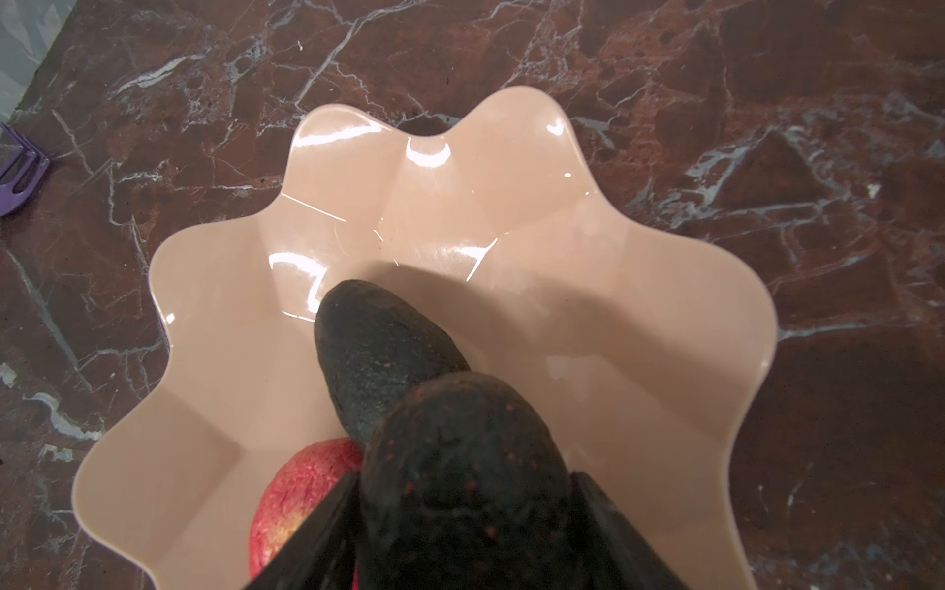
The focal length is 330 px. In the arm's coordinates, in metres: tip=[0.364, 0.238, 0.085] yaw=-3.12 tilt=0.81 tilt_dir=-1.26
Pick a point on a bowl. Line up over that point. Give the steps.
Bowl: at (621, 320)
Spot straight below the gripper: (456, 486)
Gap right in the image ≈ 0.055 m
Gap up in the image ≈ 0.049 m
Image right, in the arm's axes = (cos(yaw), sin(yaw)) = (cos(-3.12), sin(-3.12)) = (-1.000, -0.022)
Image up, in the arm's axes = (-sin(yaw), cos(yaw)) = (0.022, -1.000)
Move = gap right · image right + gap up · image up = 0.055 · (-1.000, -0.022) + 0.049 · (0.022, -1.000) = (-0.054, -0.050) m
Goal = tip + move = (0.364, 0.238) + (-0.054, -0.050) = (0.310, 0.188) m
Distance to move = √((-0.054)² + (-0.050)²) = 0.074 m
Lined up to begin with (within 0.02 m)? 0.074 ≥ 0.02, so no
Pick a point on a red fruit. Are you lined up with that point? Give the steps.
Red fruit: at (306, 478)
Spot straight below the gripper: (456, 486)
Gap right in the image ≈ -0.061 m
Gap up in the image ≈ -0.003 m
Image right, in the arm's axes = (cos(yaw), sin(yaw)) = (cos(-3.12), sin(-3.12)) = (-1.000, -0.022)
Image up, in the arm's axes = (-sin(yaw), cos(yaw)) = (0.022, -1.000)
Move = gap right · image right + gap up · image up = -0.061 · (-1.000, -0.022) + (-0.003) · (0.022, -1.000) = (0.061, 0.004) m
Goal = tip + move = (0.364, 0.238) + (0.061, 0.004) = (0.425, 0.242) m
Distance to move = √(0.061² + 0.004²) = 0.061 m
Lined up (within 0.02 m)? 0.061 ≥ 0.02, so no
